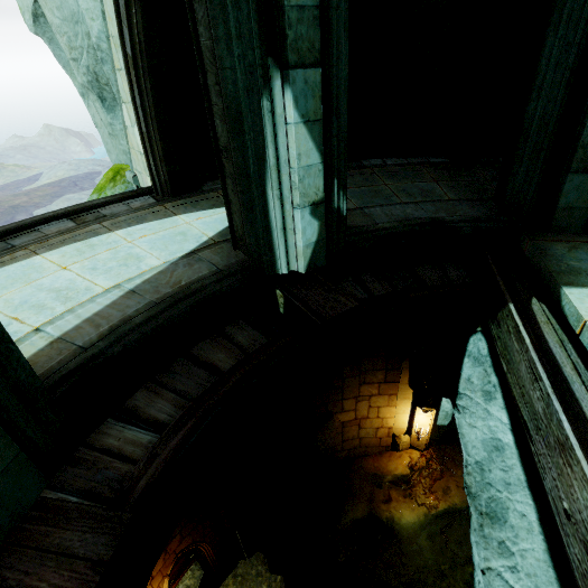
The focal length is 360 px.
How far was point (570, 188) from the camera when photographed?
4.05m

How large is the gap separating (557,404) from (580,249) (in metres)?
2.44

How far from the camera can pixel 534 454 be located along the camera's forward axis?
9.23 feet

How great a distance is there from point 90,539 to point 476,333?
5.09 m

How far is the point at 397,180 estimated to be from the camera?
6359 millimetres

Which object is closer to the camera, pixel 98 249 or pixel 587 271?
pixel 587 271

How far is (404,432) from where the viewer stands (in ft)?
36.8

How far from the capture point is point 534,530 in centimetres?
323

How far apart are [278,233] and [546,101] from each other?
3321 mm

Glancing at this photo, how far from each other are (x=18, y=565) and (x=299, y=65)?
3.80m

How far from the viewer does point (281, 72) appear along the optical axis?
300cm

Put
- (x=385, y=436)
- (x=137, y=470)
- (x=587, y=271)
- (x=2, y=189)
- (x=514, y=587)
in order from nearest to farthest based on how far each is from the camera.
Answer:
(x=137, y=470)
(x=514, y=587)
(x=587, y=271)
(x=385, y=436)
(x=2, y=189)

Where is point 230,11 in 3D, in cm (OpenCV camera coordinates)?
(-47, -212, 276)

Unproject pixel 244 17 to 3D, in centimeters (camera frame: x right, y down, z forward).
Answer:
(-37, -212, 281)

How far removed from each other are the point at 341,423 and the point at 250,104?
9.82m

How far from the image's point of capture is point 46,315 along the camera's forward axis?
3615 millimetres

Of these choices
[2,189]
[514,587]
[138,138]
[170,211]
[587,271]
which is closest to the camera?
[514,587]

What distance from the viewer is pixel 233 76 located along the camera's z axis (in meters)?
3.00

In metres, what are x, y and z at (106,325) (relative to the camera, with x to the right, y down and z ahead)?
(-1.71, 0.29, 3.39)

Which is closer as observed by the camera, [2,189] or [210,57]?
[210,57]

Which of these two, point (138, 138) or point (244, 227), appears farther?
point (138, 138)

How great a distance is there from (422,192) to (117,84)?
5291 mm

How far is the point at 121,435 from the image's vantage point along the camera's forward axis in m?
3.02
